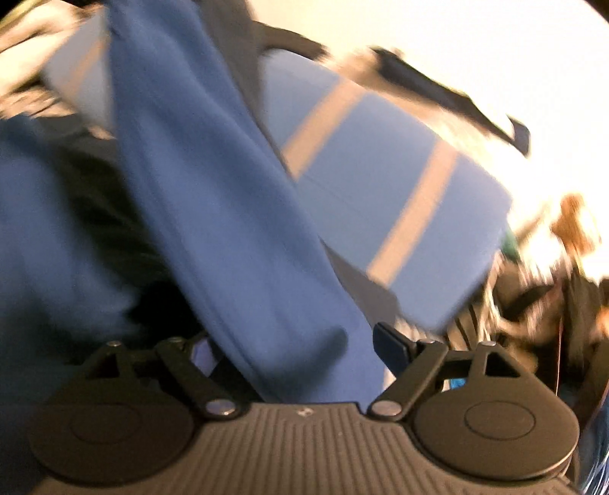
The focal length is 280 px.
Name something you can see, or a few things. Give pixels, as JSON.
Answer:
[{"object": "hanging blue cloth", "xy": [212, 198]}]

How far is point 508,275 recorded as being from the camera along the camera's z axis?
45.9 centimetres

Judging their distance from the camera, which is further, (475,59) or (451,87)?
(475,59)

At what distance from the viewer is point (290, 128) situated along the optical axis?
466 millimetres

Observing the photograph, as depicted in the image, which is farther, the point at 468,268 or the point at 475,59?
the point at 475,59

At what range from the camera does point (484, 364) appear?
0.221 feet

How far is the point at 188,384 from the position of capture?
0.06m

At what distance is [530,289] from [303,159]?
0.49 metres

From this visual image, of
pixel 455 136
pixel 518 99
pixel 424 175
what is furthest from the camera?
pixel 518 99

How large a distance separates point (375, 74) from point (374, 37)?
29.5 cm

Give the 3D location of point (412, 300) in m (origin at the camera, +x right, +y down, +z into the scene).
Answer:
(0.202, 0.078, 0.487)

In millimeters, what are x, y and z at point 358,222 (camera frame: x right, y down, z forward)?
(96, -60, 475)

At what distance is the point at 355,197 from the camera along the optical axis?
1.541 feet

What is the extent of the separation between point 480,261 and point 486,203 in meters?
0.11

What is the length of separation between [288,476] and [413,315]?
20.00 inches

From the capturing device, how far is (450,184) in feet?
1.51

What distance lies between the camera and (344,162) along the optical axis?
46.5 centimetres

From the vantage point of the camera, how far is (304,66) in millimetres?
471
